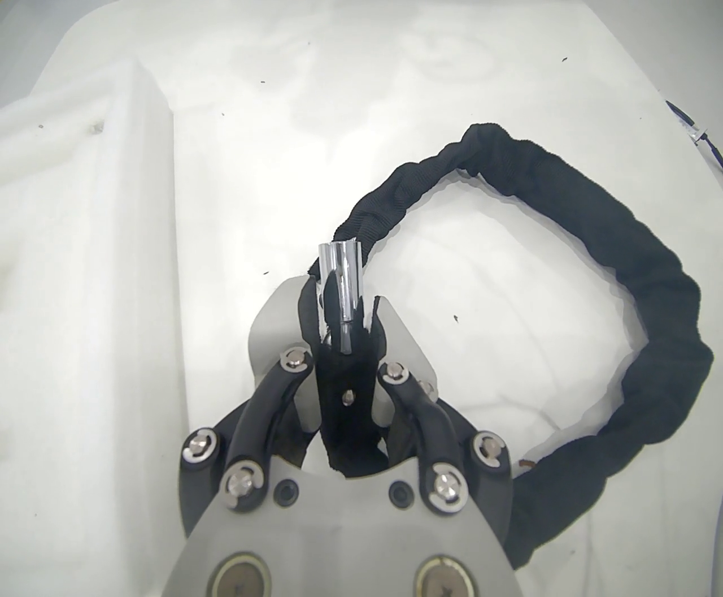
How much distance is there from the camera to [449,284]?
152 millimetres

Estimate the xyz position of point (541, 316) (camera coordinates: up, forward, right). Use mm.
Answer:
(-7, 143, 106)

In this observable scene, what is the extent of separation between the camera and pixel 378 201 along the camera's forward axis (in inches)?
6.02

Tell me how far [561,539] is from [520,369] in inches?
3.04

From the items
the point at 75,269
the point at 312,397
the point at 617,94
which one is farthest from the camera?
the point at 617,94

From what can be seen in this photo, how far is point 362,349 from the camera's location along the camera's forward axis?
0.349 ft

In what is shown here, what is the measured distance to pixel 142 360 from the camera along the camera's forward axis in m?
0.12

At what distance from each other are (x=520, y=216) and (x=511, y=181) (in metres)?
0.02

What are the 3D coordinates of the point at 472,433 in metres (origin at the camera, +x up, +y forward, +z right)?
(-0.037, 0.076, 0.036)

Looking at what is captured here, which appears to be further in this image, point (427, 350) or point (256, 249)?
point (256, 249)

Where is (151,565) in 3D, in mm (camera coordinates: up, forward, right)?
(-102, 95, -76)

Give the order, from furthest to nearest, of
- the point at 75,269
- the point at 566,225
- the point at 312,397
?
the point at 566,225 → the point at 75,269 → the point at 312,397

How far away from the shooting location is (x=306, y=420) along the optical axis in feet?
0.29

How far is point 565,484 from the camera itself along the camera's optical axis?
102 millimetres

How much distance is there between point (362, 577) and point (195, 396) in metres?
0.12

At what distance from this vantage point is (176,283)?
160 mm

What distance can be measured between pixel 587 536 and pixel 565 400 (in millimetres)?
61

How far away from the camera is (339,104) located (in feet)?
0.66

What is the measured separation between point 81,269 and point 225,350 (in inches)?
3.26

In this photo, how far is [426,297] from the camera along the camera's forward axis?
0.492 feet

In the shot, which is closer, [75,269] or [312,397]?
[312,397]

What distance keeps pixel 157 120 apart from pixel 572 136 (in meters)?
0.30
